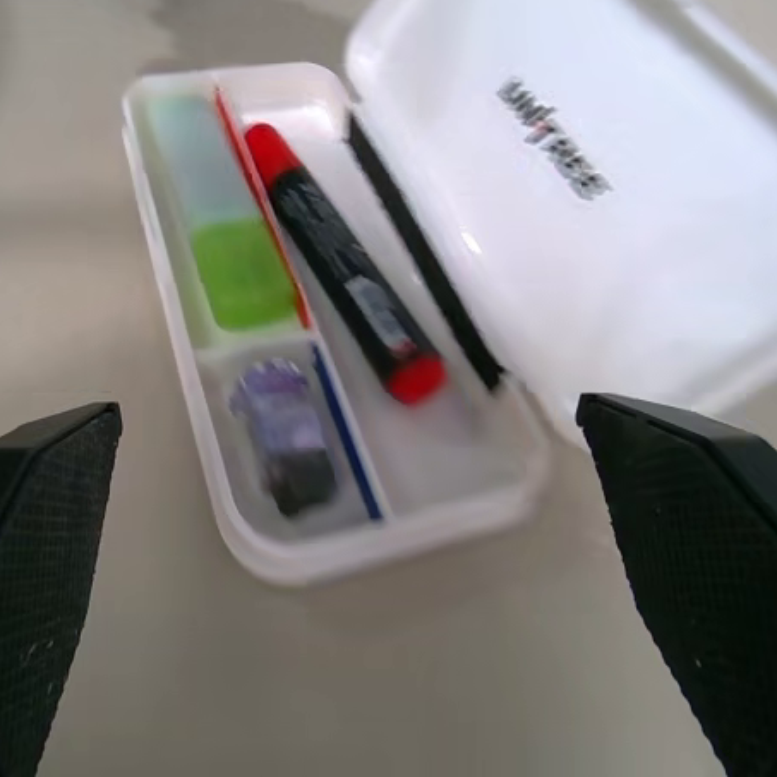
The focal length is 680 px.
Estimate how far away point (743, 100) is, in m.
0.156
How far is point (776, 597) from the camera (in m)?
0.062
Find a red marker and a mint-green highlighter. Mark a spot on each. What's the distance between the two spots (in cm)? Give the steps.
Red marker: pixel (397, 347), depth ≈ 20.3 cm
Mint-green highlighter: pixel (244, 278), depth ≈ 22.3 cm
Gap in the image plane ≈ 5.3 cm
Depth gap = 22.3 − 20.3 = 2.0 cm
Distance = √(gap in the image plane² + depth gap²) = √(5.3² + 2.0²) = 5.7 cm
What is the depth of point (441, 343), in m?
0.217
